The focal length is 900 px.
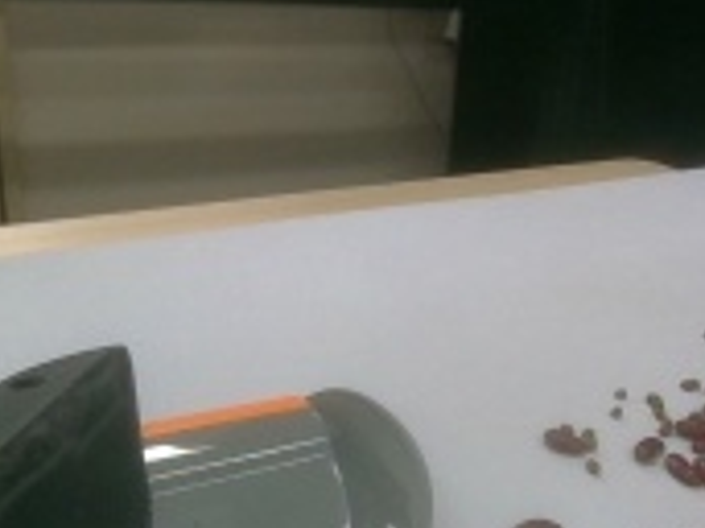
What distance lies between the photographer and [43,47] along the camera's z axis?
4.893 feet

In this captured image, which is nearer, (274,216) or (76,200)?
(274,216)

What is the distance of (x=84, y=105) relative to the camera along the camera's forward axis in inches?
60.92

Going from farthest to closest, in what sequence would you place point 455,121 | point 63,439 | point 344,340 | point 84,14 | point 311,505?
point 455,121 > point 84,14 > point 344,340 > point 311,505 > point 63,439

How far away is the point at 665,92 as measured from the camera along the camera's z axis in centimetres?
160.0

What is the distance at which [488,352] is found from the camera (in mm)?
378

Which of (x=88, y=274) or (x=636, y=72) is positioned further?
(x=636, y=72)

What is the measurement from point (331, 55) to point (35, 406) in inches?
66.25

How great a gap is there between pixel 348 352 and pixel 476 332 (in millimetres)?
61

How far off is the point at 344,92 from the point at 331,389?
1487 millimetres

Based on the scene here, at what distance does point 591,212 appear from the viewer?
57.4cm

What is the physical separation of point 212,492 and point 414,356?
0.12 metres

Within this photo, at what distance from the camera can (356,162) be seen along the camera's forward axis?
1.81 m

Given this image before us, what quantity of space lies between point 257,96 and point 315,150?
0.16 metres

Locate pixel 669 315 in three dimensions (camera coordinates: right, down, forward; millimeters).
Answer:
(157, 25, 427)

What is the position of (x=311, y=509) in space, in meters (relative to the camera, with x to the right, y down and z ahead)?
(-0.012, 0.074, 0.270)

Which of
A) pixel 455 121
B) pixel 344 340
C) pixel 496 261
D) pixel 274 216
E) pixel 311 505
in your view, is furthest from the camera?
pixel 455 121

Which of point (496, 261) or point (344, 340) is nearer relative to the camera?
point (344, 340)

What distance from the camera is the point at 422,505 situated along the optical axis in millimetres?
263

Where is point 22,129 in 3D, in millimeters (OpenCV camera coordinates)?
(-514, -209, 1517)

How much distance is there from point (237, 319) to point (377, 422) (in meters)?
0.12

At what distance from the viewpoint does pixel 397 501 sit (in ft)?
0.89

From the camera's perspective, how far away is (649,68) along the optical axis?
5.186ft
